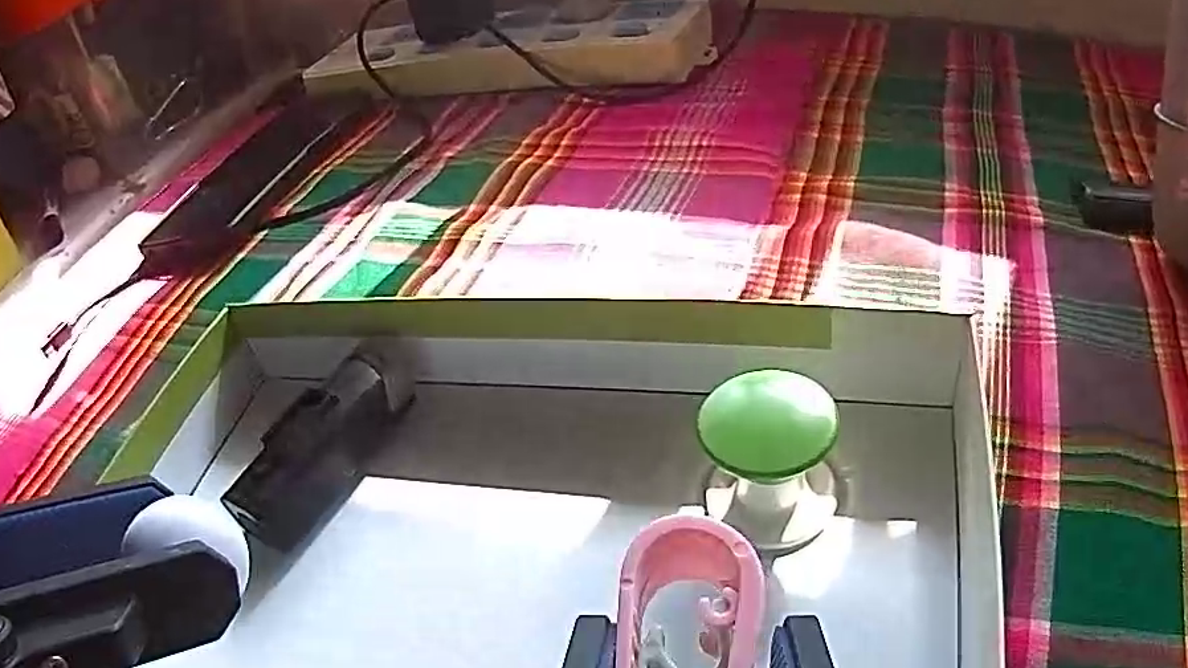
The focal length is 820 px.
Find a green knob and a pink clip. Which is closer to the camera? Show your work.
Green knob: at (770, 426), depth ≈ 18.9 cm
Pink clip: at (681, 545), depth ≈ 12.6 cm
Compare the depths: 12.6 < 18.9
Closer to the camera: pink clip
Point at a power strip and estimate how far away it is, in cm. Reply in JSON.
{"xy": [644, 43], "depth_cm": 39.0}
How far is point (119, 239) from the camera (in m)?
0.389
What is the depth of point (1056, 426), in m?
0.221
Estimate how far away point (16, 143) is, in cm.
44.3
